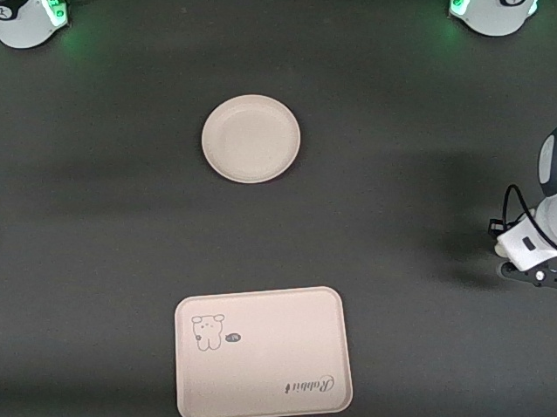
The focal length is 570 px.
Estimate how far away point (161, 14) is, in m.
1.278
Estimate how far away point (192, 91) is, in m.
1.212
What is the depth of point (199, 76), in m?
1.217
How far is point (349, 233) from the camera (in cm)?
108.8
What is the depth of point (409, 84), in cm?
119.4
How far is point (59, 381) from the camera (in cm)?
101.4
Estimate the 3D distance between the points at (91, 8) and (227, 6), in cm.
31.3
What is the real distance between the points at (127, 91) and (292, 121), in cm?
36.2
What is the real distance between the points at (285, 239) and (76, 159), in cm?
45.8
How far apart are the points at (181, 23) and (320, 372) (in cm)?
79.5
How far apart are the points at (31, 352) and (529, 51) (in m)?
1.168
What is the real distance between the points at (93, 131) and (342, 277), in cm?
59.1
